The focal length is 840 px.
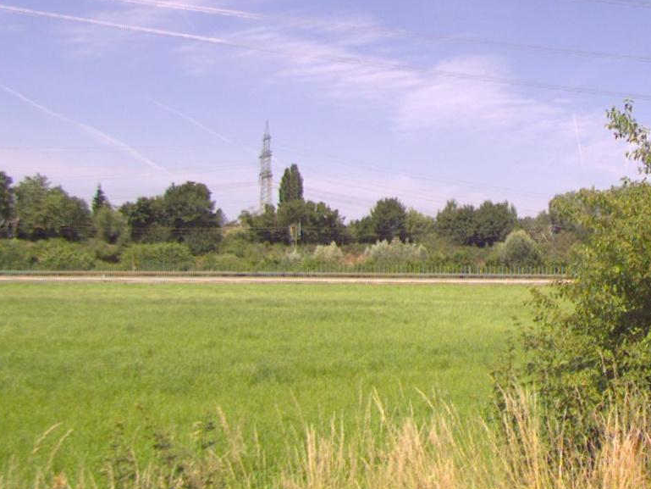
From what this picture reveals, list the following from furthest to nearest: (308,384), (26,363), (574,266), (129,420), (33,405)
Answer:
1. (26,363)
2. (308,384)
3. (33,405)
4. (129,420)
5. (574,266)

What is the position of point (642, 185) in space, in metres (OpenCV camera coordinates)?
(3.68, -0.68, 9.34)

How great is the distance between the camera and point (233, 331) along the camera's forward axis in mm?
35264

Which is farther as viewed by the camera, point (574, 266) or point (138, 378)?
point (138, 378)

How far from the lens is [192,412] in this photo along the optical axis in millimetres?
16150

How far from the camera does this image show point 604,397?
7596 millimetres

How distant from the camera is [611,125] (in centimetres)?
987

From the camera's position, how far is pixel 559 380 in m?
7.91

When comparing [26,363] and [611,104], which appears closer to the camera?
[611,104]

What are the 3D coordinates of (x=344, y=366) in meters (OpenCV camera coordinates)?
(0.54, 3.05, 22.06)

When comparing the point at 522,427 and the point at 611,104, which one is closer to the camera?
the point at 611,104

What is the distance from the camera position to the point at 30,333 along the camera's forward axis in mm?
31122

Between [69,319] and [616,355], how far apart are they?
3371cm

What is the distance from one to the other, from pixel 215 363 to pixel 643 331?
15483 millimetres

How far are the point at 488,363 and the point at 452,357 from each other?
17.5m

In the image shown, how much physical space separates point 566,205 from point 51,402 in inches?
474

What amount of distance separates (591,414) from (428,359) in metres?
14.9

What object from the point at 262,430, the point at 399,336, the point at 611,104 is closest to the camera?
the point at 611,104

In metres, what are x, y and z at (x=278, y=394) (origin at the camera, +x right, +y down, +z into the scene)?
(-0.94, 3.10, 18.42)

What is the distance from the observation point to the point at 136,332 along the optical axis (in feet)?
109

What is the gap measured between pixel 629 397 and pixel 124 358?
1812 cm

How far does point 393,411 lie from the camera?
16.2 meters

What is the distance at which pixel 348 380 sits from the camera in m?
20.0
